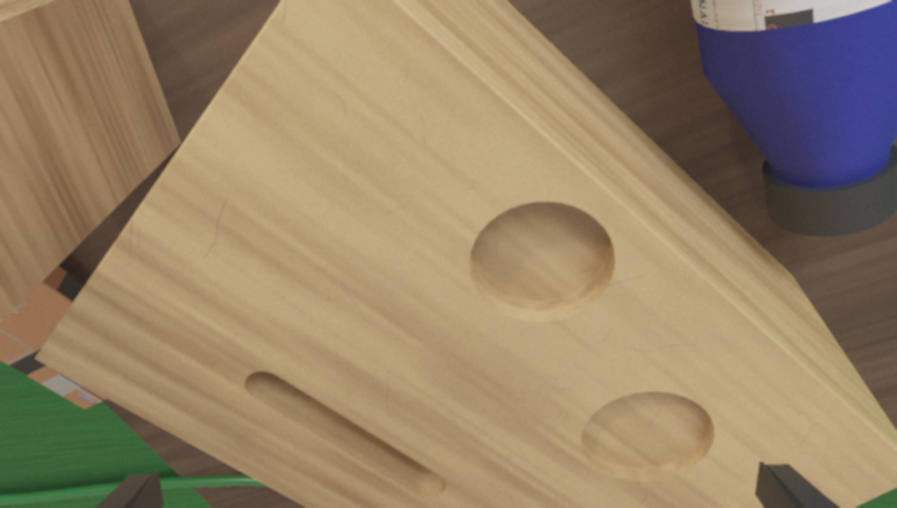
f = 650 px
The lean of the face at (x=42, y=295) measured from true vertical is 79°.
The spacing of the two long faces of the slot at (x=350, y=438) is 9 mm.
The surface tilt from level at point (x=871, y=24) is 2°.
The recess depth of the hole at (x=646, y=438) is 4 mm.
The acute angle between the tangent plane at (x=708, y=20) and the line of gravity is 14°.
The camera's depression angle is 57°.
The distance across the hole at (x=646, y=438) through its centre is 29 mm.
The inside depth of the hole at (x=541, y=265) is 7 mm.
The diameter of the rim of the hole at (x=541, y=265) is 27 mm.
